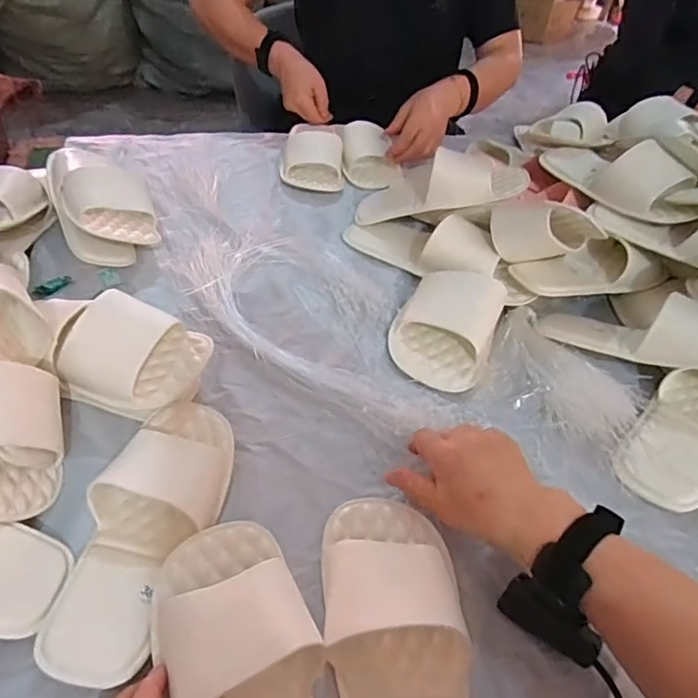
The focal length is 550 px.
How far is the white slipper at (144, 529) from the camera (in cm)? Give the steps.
Edges: (203, 406), (63, 682)
Real span parallel to the image plane ≈ 24.5 cm
Span in the image = √((203 − 63)² + (682 − 406)²) = 309 px
Distance = focal length × real span / span in the image = 550 × 24.5 / 309 = 43.6 cm
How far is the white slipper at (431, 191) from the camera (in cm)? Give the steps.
Edges: (356, 208), (529, 179)
Real span parallel to the image plane ≈ 23.5 cm
Span in the image = √((529 − 356)² + (208 − 179)²) = 175 px
Distance = focal length × real span / span in the image = 550 × 23.5 / 175 = 73.9 cm
